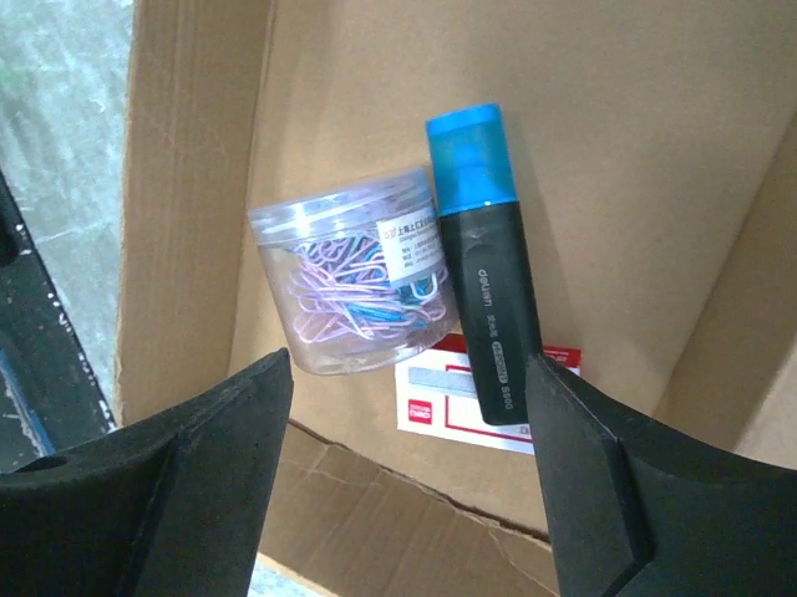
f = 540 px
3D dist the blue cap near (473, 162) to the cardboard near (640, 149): 5 centimetres
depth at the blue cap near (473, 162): 17 centimetres
